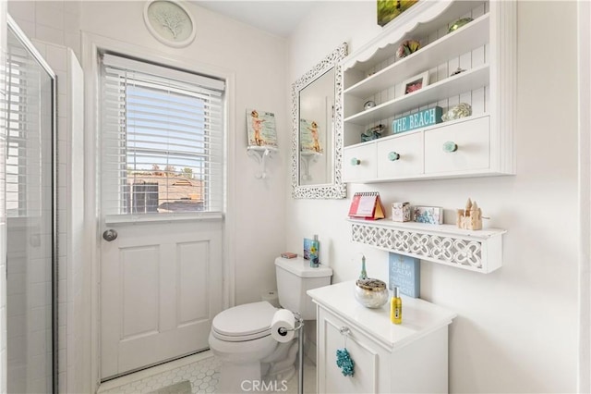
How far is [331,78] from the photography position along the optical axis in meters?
1.53

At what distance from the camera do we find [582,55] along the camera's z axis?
0.33 meters

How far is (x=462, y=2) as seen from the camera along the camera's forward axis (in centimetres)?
85

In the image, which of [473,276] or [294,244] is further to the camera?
[294,244]

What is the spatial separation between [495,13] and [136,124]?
182 cm

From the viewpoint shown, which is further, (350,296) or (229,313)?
(229,313)

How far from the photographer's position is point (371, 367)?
0.85 metres

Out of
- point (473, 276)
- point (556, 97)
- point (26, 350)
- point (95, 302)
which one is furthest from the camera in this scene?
point (95, 302)

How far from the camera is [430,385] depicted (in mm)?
889

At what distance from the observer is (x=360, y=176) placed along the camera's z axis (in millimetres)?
1178

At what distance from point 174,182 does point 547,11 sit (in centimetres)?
189

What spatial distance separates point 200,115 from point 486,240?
178 centimetres

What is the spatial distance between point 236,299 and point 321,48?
1.84 meters

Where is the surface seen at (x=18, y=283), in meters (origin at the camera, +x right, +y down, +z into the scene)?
(-1.16, 0.36, 1.05)

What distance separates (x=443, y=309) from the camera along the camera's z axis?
97 cm

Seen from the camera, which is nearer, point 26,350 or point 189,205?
point 26,350

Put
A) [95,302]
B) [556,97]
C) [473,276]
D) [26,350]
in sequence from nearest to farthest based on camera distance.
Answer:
[556,97] → [473,276] → [26,350] → [95,302]

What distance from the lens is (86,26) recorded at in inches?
56.2

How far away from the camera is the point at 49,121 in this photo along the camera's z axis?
1.19 m

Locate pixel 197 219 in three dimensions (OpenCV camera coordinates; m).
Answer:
(-0.70, 0.16, 1.77)

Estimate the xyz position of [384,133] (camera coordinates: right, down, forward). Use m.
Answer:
(0.43, -0.31, 1.21)

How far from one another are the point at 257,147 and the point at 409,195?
3.64ft

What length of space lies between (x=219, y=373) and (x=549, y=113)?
202 centimetres
